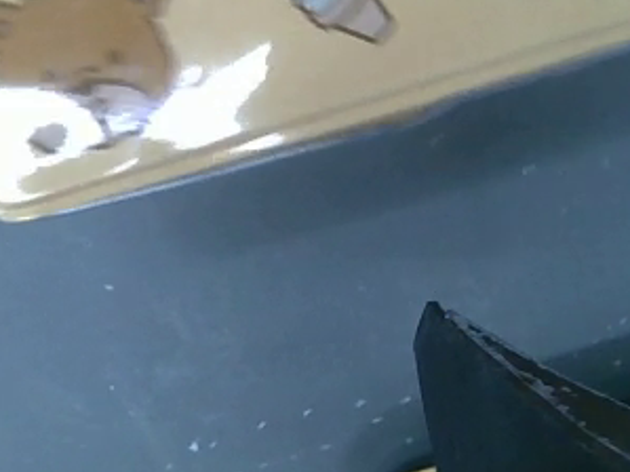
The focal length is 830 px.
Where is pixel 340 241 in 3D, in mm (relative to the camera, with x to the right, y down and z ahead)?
(6, 1, 232)

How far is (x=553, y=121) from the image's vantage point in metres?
0.220

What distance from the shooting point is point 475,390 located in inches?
4.80

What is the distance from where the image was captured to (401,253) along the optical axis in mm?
231

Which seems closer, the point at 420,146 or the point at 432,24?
the point at 432,24

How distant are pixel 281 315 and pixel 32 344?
0.254 feet

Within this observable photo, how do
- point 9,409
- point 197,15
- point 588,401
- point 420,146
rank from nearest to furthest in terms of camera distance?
1. point 588,401
2. point 197,15
3. point 420,146
4. point 9,409

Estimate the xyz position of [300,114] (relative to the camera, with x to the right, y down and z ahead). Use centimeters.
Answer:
(-0.3, -2.4, 16.4)

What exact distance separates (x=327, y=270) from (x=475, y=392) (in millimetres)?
115

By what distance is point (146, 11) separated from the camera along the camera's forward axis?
160mm

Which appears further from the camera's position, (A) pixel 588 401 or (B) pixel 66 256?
(B) pixel 66 256

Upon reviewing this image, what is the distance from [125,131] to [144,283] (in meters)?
0.082

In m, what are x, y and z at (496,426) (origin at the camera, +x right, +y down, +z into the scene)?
(0.024, 0.025, 0.113)

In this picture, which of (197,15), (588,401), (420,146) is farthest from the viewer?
(420,146)

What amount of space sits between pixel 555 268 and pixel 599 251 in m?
0.012

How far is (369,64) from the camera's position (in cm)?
16.1

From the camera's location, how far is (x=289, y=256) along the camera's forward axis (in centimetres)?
23.4

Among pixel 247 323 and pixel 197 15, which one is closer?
pixel 197 15

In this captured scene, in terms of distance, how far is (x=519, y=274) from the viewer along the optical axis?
231 mm

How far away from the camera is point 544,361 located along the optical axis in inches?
9.31

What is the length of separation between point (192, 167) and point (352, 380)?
100mm

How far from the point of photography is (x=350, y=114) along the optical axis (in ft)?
0.537

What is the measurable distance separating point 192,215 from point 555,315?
0.103 meters
